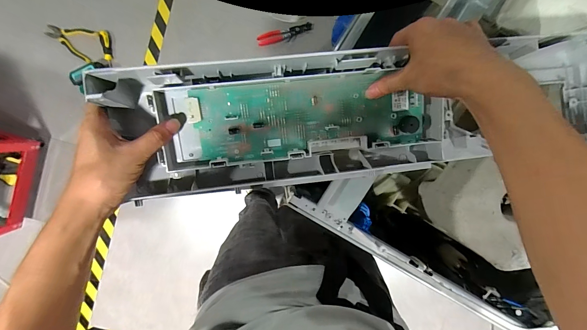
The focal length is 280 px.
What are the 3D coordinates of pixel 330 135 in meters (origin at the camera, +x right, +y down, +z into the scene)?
(0.045, -0.037, 0.345)

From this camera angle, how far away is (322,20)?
109.4 cm

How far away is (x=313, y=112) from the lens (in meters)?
0.335

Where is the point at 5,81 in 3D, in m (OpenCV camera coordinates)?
(-1.147, -0.333, 1.127)

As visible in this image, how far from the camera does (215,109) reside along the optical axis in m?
0.321

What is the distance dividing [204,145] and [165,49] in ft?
3.130

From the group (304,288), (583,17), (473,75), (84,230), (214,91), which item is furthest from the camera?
(583,17)

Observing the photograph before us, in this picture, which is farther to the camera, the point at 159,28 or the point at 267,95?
the point at 159,28

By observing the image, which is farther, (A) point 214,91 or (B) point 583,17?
(B) point 583,17

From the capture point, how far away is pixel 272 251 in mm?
475

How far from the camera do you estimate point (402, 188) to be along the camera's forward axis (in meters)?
0.549

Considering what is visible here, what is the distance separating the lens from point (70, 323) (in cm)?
25.5

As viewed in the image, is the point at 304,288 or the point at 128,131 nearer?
the point at 128,131

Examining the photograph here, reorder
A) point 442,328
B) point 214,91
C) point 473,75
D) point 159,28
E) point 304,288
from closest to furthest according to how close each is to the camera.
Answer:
1. point 473,75
2. point 214,91
3. point 304,288
4. point 159,28
5. point 442,328

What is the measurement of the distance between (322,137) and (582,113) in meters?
0.335

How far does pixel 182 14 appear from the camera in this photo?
3.605ft

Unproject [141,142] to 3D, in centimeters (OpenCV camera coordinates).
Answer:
(-15.2, -2.3, 28.4)

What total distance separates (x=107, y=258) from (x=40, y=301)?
1157mm

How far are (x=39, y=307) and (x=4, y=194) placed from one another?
123.7cm

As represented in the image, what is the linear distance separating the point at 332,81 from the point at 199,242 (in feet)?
3.697

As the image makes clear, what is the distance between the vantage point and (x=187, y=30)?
3.691ft

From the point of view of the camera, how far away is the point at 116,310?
1.230m

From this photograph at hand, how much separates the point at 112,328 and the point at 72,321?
1.272 m
